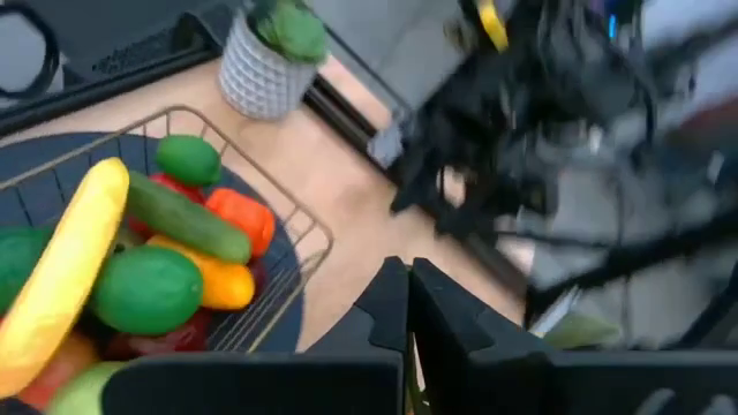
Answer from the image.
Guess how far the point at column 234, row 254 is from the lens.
12.3 inches
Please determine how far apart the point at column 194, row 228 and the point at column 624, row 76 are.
15.8 inches
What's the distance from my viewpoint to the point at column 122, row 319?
10.4 inches
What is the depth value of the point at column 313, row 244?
21.2 inches
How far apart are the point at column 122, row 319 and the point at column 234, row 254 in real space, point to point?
3.5 inches
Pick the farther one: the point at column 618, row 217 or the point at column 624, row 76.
the point at column 618, row 217
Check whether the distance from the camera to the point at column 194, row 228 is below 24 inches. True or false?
true
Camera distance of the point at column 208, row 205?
14.4 inches
